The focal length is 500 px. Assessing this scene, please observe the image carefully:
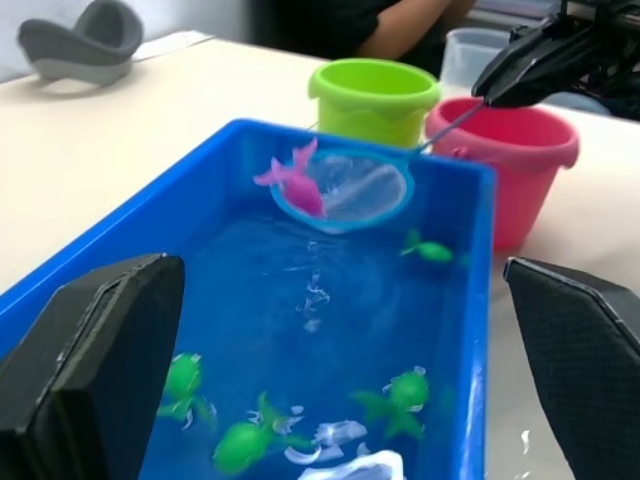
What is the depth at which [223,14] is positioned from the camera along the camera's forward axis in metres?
0.939

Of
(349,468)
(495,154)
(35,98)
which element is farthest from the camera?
(35,98)

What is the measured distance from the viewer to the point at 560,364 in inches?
3.15

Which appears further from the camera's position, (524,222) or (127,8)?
(127,8)

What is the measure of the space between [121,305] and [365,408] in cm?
18.1

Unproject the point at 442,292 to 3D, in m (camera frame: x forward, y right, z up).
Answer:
(0.308, 0.076, -0.033)

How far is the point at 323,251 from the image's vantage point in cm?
33.3

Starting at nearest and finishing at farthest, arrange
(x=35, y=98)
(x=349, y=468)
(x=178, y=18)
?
(x=349, y=468) → (x=35, y=98) → (x=178, y=18)

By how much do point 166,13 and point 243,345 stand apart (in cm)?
74.5

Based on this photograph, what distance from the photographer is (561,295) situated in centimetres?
8.0

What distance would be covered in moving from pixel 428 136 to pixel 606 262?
17.3cm

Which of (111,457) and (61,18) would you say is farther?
(61,18)

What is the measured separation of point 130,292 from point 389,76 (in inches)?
16.99

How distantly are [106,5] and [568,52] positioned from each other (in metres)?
0.617

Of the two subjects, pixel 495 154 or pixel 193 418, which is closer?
pixel 193 418

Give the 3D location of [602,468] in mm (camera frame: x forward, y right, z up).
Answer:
(69, 40, -32)

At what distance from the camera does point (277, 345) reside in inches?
10.51

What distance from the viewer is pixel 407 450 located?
0.212 meters

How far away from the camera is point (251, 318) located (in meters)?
0.287

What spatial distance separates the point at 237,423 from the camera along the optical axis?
0.715ft

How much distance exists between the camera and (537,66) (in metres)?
0.276

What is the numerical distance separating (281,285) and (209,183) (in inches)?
3.22

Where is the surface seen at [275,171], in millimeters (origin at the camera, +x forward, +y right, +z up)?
(346, -32, 47)
